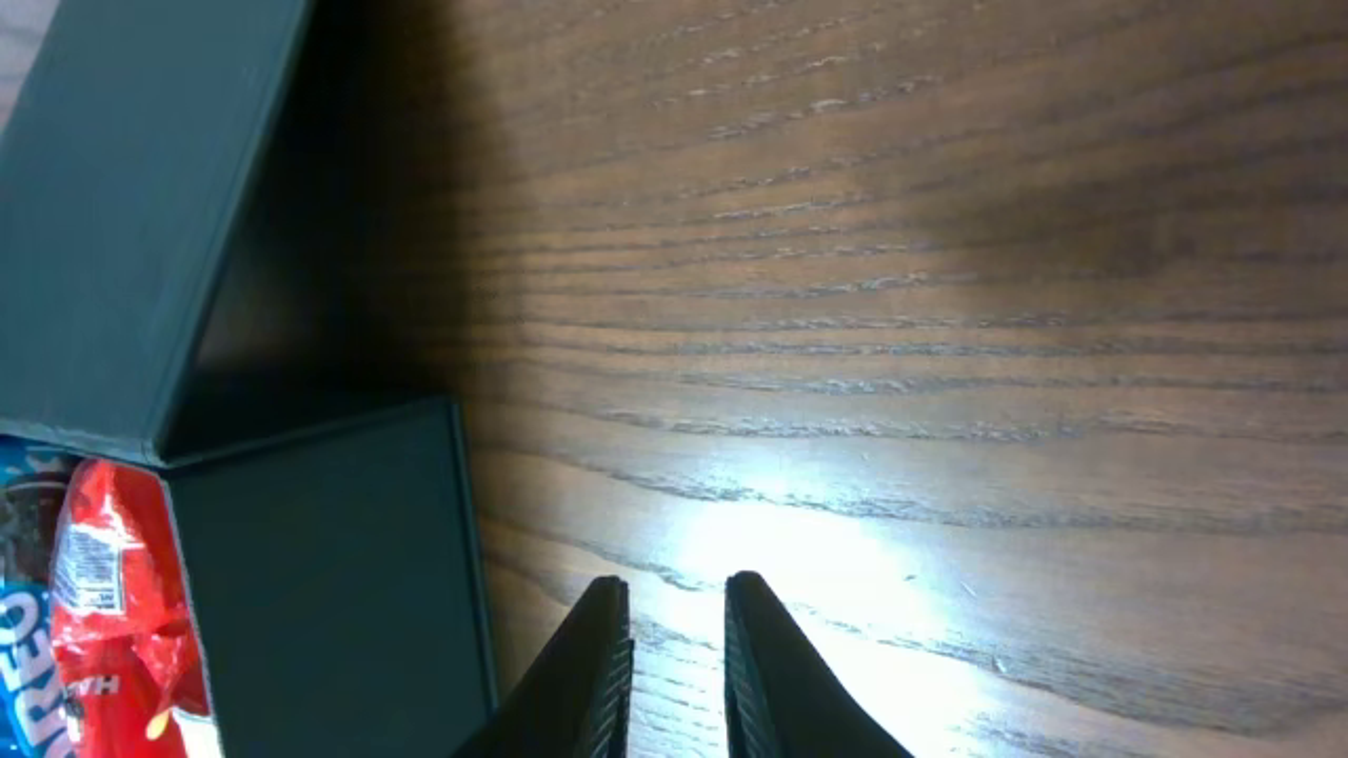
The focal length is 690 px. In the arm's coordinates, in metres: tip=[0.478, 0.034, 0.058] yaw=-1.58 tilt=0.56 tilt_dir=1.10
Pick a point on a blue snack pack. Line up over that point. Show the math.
Blue snack pack: at (34, 464)
Going straight down, the gripper lands at: (818, 483)
Offset right in the picture ≈ -0.257 m
Offset up in the picture ≈ -0.022 m (measured parallel to the ground, though from here the point appears above the landing spot)
Picture right, in the arm's axes = (cos(yaw), sin(yaw)) = (cos(-1.58), sin(-1.58)) = (-0.009, -1.000)
Picture up, in the arm's axes = (-sin(yaw), cos(yaw)) = (1.000, -0.009)
Move = offset right * picture right + offset up * picture up = -0.257 * (-0.009, -1.000) + (-0.022) * (1.000, -0.009) = (-0.020, 0.257) m
Goal = tip + move = (0.478, 0.034) + (-0.020, 0.257) = (0.458, 0.291) m
Distance to move = sqrt((-0.020)^2 + 0.257^2) = 0.258 m
Lined up already (within 0.02 m)? 0.258 >= 0.02, so no
